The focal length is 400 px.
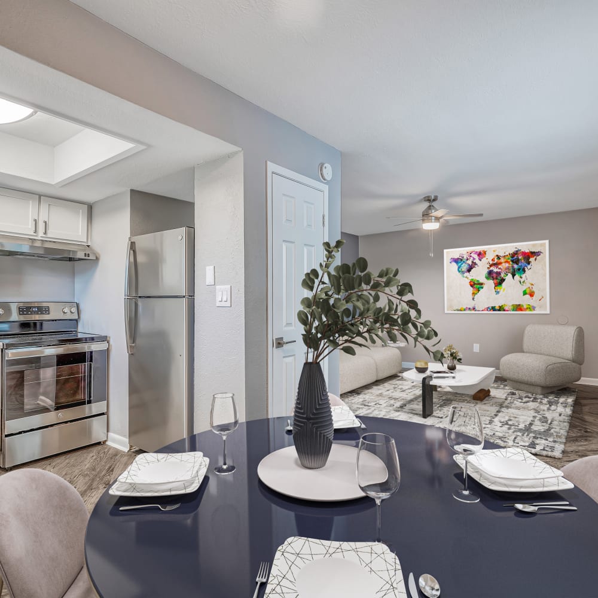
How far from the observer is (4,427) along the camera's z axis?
9.53 feet

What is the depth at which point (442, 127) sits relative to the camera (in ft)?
9.52

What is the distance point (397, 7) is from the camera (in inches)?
67.7

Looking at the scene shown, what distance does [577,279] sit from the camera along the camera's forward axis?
5.63 meters

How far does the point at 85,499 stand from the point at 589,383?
6.17 metres

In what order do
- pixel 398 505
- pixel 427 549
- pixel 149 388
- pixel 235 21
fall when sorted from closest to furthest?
1. pixel 427 549
2. pixel 398 505
3. pixel 235 21
4. pixel 149 388

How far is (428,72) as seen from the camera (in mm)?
2203

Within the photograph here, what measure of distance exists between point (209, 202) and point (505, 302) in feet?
17.2

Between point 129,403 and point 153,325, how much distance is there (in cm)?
77

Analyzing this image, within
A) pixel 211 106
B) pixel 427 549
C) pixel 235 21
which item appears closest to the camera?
pixel 427 549

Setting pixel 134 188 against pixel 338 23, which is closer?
pixel 338 23

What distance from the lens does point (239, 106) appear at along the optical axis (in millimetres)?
2443

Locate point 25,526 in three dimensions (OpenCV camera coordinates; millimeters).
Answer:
(-667, 554, 976)

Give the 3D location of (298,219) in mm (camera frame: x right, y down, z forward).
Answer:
(-6, -576, 2889)

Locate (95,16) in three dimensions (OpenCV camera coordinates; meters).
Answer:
(-0.88, -1.22, 1.74)

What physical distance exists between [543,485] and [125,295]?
307cm

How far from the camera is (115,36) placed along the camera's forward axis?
1817 mm

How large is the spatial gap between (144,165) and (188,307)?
41.5 inches

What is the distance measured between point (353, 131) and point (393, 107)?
0.41m

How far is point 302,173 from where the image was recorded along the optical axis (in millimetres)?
2930

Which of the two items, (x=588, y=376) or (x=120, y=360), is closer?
(x=120, y=360)

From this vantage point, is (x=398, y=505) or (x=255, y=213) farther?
(x=255, y=213)

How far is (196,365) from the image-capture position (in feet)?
9.06
